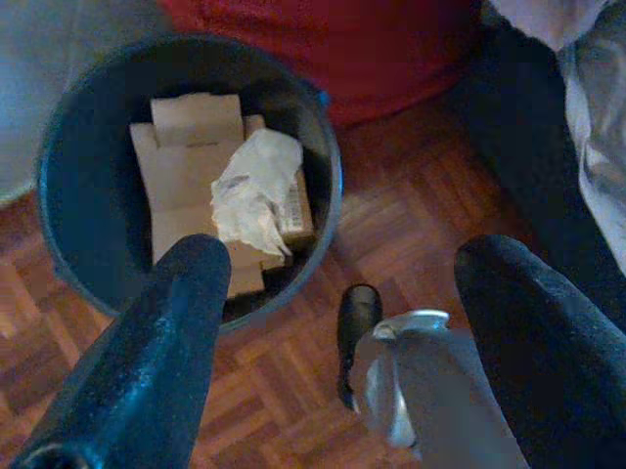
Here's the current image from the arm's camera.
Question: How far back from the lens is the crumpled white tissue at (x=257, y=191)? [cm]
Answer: Its depth is about 49.5 centimetres.

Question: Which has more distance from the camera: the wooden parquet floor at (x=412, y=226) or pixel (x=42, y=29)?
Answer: Probably the wooden parquet floor at (x=412, y=226).

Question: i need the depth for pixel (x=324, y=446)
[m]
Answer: Estimated at 0.624 metres.

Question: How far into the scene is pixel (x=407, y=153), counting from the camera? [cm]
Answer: I'd estimate 65.5 centimetres.

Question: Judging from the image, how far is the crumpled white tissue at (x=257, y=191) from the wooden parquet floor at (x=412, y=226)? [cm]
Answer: About 28.3 centimetres apart.

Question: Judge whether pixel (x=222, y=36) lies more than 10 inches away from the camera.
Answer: Yes

